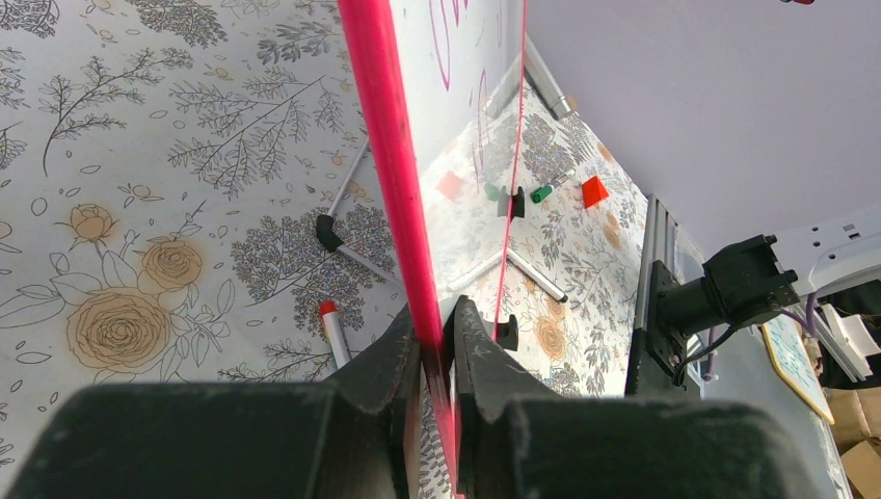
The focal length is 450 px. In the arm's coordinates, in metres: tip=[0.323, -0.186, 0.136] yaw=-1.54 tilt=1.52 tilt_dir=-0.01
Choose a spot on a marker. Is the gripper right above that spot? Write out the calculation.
Marker: at (335, 335)
Spot straight below the gripper: (436, 310)
Error right in the image: about 0.016 m, ignoring height (the point only appears left of the landing spot because of the viewpoint)
Error up in the image: about 0.044 m, ignoring height (the point only appears below the landing spot because of the viewpoint)
Image right, in the arm's axes = (cos(yaw), sin(yaw)) = (cos(-1.54), sin(-1.54)) = (0.031, -1.000)
Image up, in the arm's axes = (-sin(yaw), cos(yaw)) = (1.000, 0.031)
Move = error right * image right + error up * image up = 0.016 * (0.031, -1.000) + 0.044 * (1.000, 0.031) = (0.044, -0.015) m
Goal = tip + move = (0.323, -0.186) + (0.044, -0.015) = (0.367, -0.201) m
Distance to move = sqrt(0.044^2 + (-0.015)^2) = 0.046 m
Lined up (within 0.02 m)? 0.046 >= 0.02, so no
